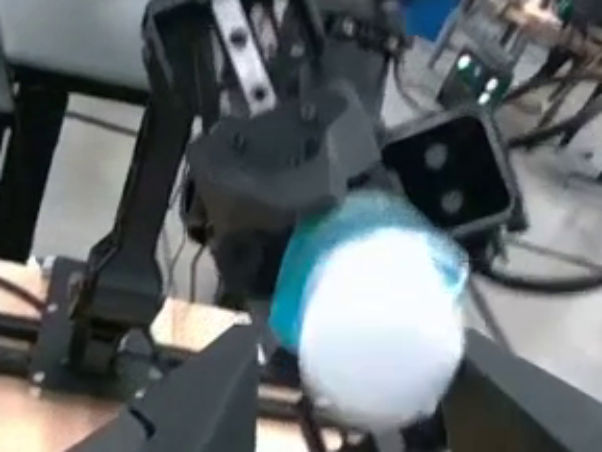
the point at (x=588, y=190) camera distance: 5182 millimetres
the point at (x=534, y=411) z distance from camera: 76 millimetres
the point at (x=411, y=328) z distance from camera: 93 millimetres
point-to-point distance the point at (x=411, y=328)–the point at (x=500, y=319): 3203 millimetres
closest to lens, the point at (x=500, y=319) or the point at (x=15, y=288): the point at (x=15, y=288)
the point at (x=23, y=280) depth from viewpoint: 815 millimetres
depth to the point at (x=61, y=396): 704 millimetres
